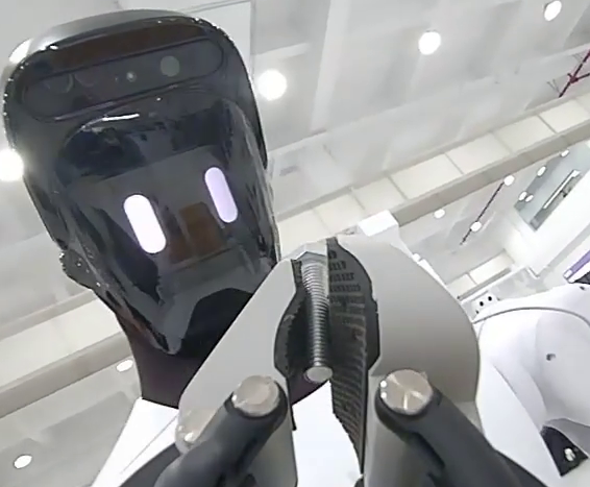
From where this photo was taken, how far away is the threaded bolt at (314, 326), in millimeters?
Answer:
125 mm
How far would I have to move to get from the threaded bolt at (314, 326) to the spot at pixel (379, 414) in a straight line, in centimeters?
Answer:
4.4 cm
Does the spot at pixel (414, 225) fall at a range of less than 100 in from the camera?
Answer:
no
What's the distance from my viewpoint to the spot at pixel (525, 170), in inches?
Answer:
283.2 in
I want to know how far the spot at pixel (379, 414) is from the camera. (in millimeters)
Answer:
83 mm
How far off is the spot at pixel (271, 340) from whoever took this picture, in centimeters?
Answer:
10.4 cm
